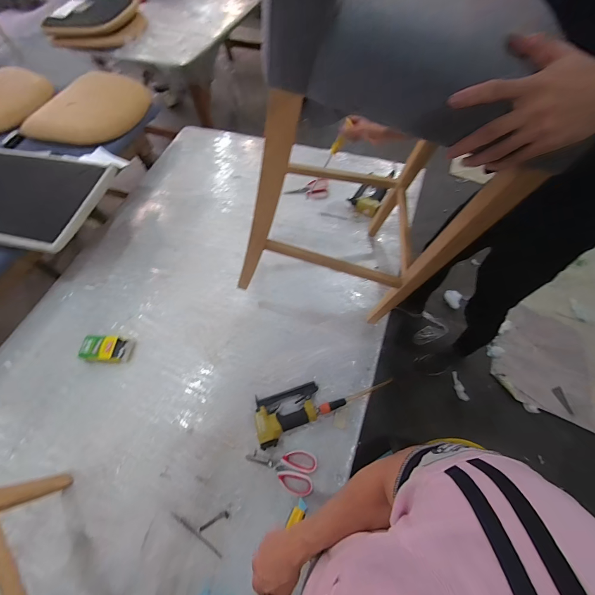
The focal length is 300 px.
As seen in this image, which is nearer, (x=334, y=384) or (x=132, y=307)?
(x=334, y=384)

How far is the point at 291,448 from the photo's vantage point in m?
0.80

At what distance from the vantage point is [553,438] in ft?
4.34

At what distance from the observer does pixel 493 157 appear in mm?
397

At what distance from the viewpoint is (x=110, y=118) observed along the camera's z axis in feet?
4.65

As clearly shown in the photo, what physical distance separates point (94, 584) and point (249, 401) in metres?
0.52

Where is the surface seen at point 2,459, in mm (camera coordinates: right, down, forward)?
(-816, 449, 817)

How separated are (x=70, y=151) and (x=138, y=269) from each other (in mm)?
745

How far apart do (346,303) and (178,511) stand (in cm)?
74.2

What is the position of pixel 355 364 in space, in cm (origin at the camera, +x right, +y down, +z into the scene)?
(17.6, 20.4, 90.3)

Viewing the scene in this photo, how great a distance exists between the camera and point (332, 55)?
373mm

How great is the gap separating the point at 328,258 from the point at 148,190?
1.05m

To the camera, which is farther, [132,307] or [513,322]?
[513,322]

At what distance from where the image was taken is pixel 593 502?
1264 mm

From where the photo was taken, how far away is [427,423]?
4.604 ft

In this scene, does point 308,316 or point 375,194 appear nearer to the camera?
point 308,316

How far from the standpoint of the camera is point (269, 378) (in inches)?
34.95

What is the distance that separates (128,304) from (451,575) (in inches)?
44.24

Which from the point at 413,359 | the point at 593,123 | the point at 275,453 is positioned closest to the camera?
the point at 593,123

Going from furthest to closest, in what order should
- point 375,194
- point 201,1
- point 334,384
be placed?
point 201,1 → point 375,194 → point 334,384

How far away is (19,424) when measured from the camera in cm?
86.2

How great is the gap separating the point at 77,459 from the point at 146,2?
2635 millimetres

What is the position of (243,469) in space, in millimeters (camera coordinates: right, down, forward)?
(-143, 451, 776)
